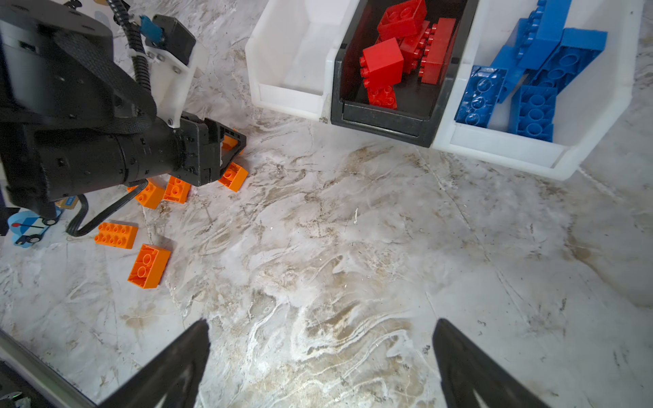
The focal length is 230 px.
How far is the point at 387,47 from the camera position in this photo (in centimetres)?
25.6

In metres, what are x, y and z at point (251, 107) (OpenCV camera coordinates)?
(-0.110, -0.140, 0.360)

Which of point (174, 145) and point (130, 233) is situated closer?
point (174, 145)

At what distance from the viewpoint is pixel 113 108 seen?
169mm

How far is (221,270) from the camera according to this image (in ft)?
0.988

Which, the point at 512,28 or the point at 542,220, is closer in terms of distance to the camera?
the point at 542,220

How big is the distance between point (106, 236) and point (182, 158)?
0.220 metres

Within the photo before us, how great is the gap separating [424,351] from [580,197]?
213mm

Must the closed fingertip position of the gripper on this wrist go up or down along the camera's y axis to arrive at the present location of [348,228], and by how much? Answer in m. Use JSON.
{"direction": "up", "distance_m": 0.021}

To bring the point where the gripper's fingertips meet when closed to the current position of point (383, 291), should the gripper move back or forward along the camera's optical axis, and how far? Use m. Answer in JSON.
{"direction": "forward", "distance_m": 0.155}

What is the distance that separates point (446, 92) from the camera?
21.6 centimetres

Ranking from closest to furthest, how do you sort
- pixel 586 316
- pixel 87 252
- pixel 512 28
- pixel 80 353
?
pixel 586 316 → pixel 512 28 → pixel 80 353 → pixel 87 252

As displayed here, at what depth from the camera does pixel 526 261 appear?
0.741 feet

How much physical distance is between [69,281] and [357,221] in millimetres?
458

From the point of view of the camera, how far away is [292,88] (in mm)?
347

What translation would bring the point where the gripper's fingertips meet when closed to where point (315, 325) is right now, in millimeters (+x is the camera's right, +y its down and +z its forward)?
(-6, 79, 163)

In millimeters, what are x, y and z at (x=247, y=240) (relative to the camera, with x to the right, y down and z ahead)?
(-99, 48, 304)

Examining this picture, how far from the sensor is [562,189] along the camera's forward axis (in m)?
0.234

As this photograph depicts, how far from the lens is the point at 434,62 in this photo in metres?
0.267

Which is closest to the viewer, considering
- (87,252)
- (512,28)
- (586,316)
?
(586,316)

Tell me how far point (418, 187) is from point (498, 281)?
116 millimetres

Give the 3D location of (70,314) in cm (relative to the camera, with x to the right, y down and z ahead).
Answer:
(-37.6, 15.8, 34.2)

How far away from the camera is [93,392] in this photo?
0.300m

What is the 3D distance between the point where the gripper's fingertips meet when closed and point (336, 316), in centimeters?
17.4

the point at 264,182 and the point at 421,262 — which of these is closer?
the point at 421,262

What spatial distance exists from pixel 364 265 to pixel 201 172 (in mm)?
205

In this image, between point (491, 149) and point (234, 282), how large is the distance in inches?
12.67
